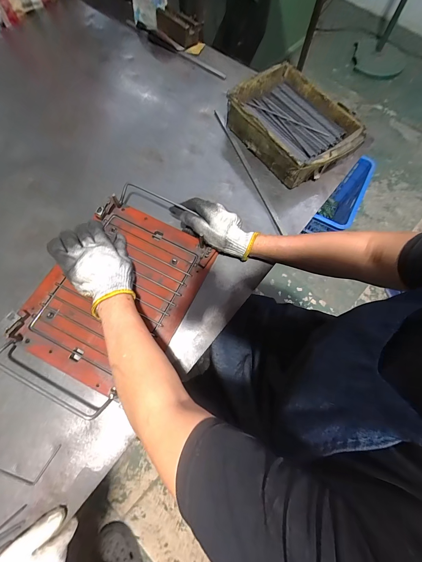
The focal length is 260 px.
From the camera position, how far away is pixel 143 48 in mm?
692

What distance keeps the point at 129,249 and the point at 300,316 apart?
363 millimetres

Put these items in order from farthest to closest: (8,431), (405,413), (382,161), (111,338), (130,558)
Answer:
(382,161), (130,558), (8,431), (111,338), (405,413)

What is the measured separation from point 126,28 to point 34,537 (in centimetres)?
107.5

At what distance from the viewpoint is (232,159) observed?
0.567 m

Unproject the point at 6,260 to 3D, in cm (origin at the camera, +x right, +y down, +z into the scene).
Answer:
(-37.2, -3.8, 47.1)

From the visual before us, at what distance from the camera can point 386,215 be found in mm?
1370

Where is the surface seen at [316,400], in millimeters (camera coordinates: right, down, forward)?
(105, 119, 257)

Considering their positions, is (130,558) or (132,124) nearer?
(132,124)

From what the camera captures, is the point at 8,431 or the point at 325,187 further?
the point at 325,187

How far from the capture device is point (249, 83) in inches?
21.08

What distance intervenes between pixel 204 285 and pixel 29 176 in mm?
406

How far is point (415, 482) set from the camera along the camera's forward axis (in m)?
0.148

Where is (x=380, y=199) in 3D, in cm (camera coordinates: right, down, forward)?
(91.8, -44.0, 139.9)

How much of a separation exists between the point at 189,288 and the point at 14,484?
0.373 metres

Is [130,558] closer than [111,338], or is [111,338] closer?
[111,338]

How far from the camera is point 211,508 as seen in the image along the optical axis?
0.174 m

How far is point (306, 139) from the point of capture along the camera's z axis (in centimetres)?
52.5

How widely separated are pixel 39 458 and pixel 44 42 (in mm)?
1069

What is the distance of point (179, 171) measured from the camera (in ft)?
1.808

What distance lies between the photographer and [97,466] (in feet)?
1.243

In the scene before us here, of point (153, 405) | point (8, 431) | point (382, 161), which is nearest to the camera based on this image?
point (153, 405)

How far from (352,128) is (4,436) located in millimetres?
813
